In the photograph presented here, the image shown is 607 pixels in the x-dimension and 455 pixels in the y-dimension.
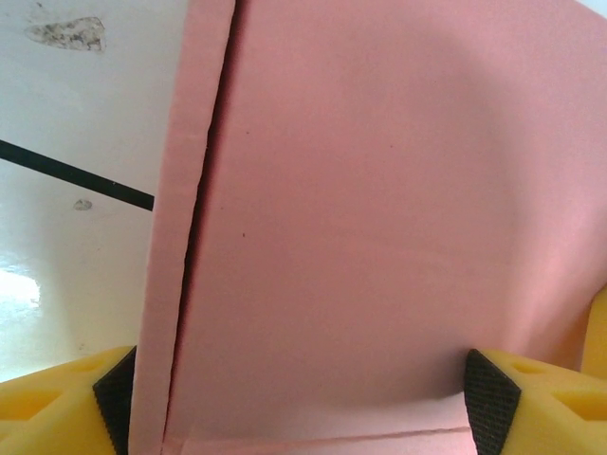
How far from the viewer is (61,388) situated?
0.231 feet

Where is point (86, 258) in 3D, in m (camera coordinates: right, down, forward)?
(-0.055, 0.007, 0.095)

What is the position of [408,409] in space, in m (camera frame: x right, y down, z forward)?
(0.030, 0.050, 0.103)

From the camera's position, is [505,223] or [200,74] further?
[505,223]

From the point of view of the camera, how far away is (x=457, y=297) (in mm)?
93

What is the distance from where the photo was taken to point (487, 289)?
0.308 feet

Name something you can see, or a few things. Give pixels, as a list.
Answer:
- flat pink paper box [361, 191]

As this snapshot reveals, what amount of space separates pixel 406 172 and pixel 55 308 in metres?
0.093

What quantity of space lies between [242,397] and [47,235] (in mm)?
61

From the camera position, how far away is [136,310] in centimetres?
10.3

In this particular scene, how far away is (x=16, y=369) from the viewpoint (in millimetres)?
96

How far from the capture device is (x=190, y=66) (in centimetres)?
6.2

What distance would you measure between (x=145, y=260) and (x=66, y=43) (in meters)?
0.053

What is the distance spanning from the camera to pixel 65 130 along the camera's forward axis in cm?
8.6

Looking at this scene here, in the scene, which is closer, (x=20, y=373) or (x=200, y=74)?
(x=200, y=74)

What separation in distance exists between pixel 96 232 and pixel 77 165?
1.7cm

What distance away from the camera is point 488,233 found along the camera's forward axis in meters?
0.089
